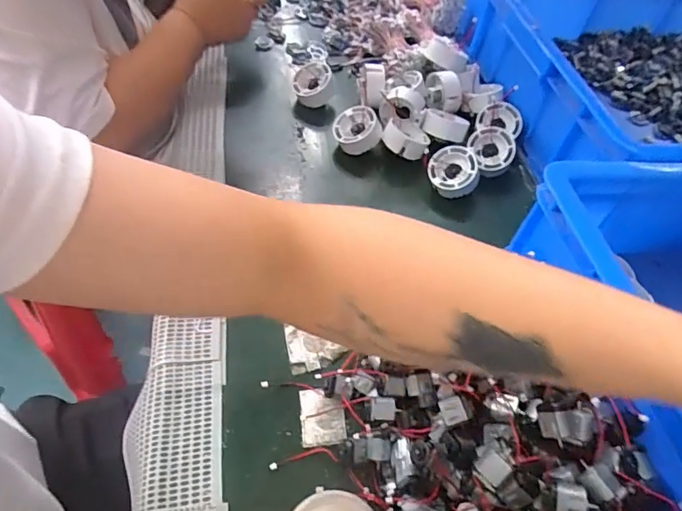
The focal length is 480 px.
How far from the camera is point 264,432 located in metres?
0.393

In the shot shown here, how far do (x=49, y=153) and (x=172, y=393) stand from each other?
0.867 ft

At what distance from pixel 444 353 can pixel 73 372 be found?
1006mm

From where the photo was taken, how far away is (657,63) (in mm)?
717

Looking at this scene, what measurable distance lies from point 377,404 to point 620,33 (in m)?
0.731

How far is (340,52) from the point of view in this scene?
2.367 feet

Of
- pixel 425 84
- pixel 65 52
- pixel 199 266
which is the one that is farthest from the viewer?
pixel 425 84

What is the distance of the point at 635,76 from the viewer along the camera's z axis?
2.316 feet

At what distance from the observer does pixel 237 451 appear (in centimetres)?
38.2

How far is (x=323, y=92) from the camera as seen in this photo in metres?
0.615

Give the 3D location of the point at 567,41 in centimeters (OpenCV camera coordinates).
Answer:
(35.9, -33.9, 74.9)

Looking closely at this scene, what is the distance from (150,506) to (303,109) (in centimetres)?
48.8

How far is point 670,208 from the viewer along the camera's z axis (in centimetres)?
45.1

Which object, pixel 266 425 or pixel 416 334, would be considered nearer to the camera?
pixel 416 334

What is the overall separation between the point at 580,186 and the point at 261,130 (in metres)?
0.392

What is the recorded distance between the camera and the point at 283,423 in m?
0.399

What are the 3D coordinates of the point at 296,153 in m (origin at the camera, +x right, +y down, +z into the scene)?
(-0.054, -0.124, 0.584)

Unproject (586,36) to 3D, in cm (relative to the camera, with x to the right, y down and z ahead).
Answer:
(39.4, -35.1, 75.6)

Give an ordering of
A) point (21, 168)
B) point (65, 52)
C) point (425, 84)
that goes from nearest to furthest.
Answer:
point (21, 168) < point (65, 52) < point (425, 84)

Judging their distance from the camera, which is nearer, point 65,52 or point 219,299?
point 219,299

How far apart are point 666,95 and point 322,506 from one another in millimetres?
733

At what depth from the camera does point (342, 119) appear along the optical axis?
591 mm

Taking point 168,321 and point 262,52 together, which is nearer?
point 168,321
